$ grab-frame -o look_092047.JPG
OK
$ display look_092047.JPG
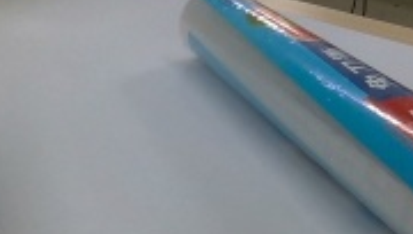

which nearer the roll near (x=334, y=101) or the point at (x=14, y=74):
the roll near (x=334, y=101)
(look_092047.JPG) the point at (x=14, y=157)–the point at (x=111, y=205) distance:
7.0 centimeters
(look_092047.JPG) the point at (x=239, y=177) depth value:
27.4 centimeters
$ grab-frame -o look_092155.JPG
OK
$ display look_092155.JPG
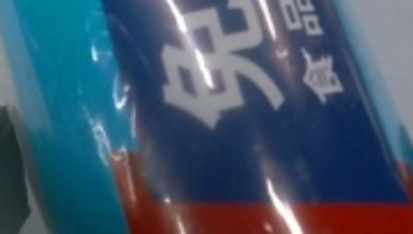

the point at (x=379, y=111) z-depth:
6.7 centimeters
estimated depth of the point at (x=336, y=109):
6.3 centimeters
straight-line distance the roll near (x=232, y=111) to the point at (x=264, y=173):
0.8 centimeters
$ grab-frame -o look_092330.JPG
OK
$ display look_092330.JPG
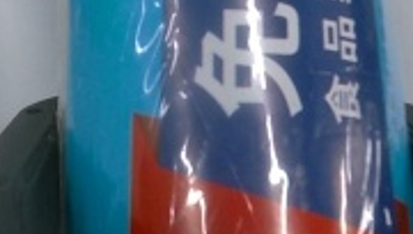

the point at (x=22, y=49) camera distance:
16.5 centimeters
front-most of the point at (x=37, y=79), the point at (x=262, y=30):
the point at (x=262, y=30)
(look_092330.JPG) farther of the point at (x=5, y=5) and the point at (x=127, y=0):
the point at (x=5, y=5)
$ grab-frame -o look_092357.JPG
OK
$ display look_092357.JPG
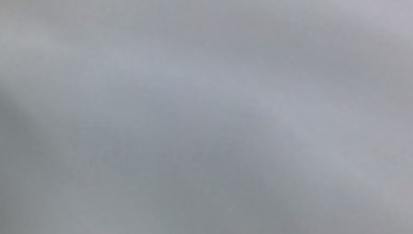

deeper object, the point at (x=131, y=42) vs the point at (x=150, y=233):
the point at (x=131, y=42)
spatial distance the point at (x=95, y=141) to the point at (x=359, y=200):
13.2 centimeters
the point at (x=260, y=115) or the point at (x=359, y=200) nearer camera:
the point at (x=359, y=200)
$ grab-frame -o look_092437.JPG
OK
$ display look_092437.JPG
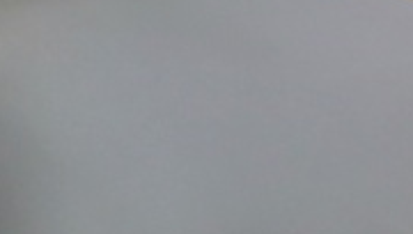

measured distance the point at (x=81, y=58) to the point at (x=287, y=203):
17.0 centimeters
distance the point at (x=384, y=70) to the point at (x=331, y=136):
8.4 centimeters
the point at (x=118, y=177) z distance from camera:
23.2 centimeters
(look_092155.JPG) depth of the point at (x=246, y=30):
6.1 centimeters
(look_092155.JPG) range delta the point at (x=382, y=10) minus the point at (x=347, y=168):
6.5 centimeters
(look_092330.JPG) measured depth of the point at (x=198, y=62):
6.2 centimeters
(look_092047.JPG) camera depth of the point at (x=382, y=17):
149.2 centimeters
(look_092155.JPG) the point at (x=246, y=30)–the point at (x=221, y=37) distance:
0.3 centimeters
